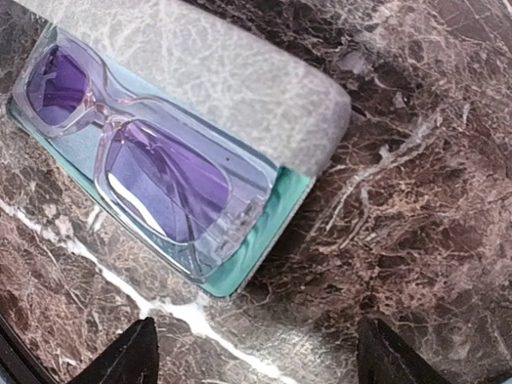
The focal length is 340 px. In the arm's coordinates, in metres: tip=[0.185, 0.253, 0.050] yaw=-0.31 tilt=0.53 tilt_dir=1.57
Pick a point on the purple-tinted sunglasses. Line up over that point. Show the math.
Purple-tinted sunglasses: pixel (138, 149)
Where the gripper would land: (275, 297)
Error right in the picture ≈ -0.043 m
Error up in the picture ≈ 0.060 m
Picture right, in the arm's axes = (cos(yaw), sin(yaw)) = (cos(-0.31), sin(-0.31)) = (0.952, -0.305)
Picture up, in the arm's axes = (-sin(yaw), cos(yaw)) = (0.305, 0.952)
Move = error right × picture right + error up × picture up = -0.043 × (0.952, -0.305) + 0.060 × (0.305, 0.952) = (-0.023, 0.070) m
Target = tip + move = (0.185, 0.253) + (-0.023, 0.070) = (0.162, 0.323) m
Distance to move = √((-0.023)² + 0.070²) = 0.074 m
Lined up before the move (within 0.02 m)? 0.074 ≥ 0.02, so no
